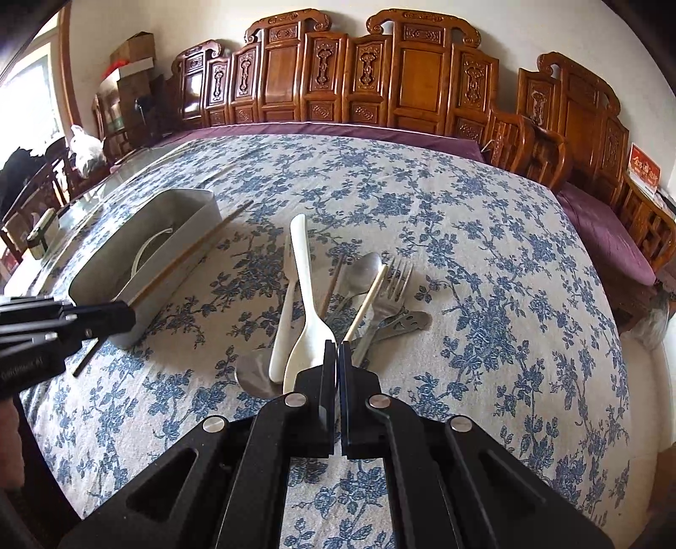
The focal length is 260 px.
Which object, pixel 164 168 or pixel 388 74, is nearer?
pixel 164 168

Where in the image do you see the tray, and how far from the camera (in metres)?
(140, 270), 0.190 metres

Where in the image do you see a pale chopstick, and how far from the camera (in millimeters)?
[365,302], 218 millimeters

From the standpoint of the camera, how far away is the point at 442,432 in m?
0.067

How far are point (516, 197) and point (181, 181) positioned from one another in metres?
0.658

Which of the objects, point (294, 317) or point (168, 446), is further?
point (294, 317)

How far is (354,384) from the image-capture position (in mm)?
90

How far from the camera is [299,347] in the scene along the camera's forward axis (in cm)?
14.5

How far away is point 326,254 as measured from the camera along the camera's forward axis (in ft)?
0.898

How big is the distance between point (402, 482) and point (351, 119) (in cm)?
130.9

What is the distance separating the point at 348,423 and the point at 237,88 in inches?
65.65

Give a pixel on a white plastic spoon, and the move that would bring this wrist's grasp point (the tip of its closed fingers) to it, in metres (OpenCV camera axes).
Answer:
(302, 270), offset (-0.023, -0.046, 0.039)

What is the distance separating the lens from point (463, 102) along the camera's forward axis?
2.700ft

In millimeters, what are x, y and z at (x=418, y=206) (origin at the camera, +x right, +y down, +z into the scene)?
(114, -109, 338)

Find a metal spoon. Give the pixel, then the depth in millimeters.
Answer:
(359,275), 244 millimeters

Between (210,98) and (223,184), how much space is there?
4.546 ft

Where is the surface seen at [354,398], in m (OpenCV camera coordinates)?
(0.006, 0.038, 0.082)

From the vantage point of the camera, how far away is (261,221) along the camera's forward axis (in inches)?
12.59

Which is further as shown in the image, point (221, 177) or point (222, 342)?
point (221, 177)

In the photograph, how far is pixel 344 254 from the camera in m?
0.273

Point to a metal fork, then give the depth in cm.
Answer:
(389,295), 23.4 cm

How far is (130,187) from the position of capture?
1.559 ft
